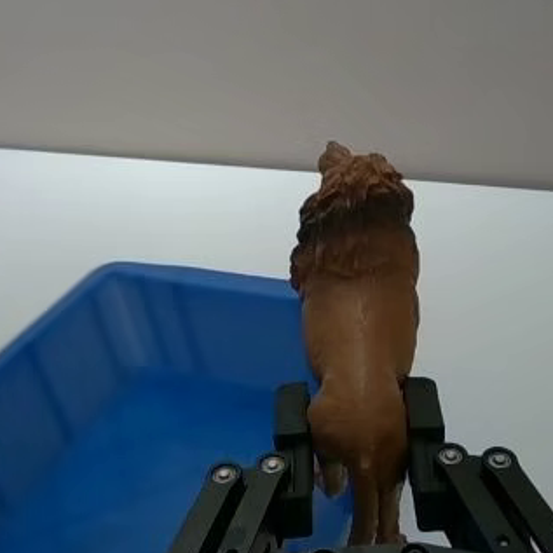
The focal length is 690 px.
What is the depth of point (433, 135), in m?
0.564
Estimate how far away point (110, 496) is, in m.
0.333
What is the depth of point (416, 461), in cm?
15.1
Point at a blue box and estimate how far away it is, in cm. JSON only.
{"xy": [44, 386], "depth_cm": 34.5}
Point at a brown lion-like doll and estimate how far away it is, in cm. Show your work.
Pixel: (360, 278)
Opposite edges: (349, 483), (357, 154)
Size in the image = √((357 - 349)² + (483 - 154)²) = 329 px
Actual size ≈ 8.0 cm
Depth = focal length × actual size / size in the image = 690 × 8.0 / 329 = 16.8 cm
